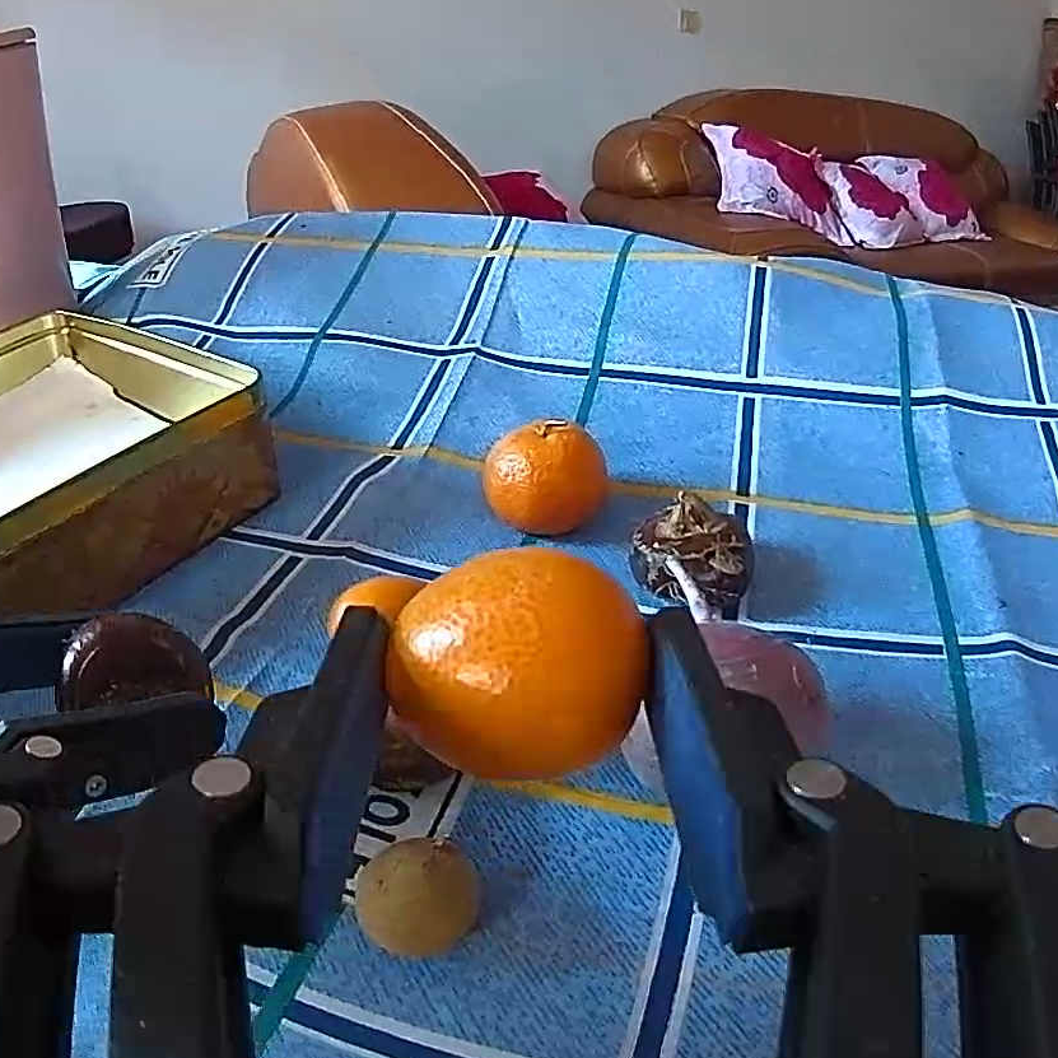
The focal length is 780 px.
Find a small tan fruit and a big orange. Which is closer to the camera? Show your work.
Small tan fruit: pixel (420, 890), depth ≈ 14.1 cm
Big orange: pixel (518, 661), depth ≈ 10.1 cm
Comparison: 10.1 < 14.1
Answer: big orange
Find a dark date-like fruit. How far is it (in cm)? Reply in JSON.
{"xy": [116, 655], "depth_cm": 15.8}
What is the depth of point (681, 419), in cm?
35.9
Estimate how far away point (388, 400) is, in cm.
38.3
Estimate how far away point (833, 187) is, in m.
2.36
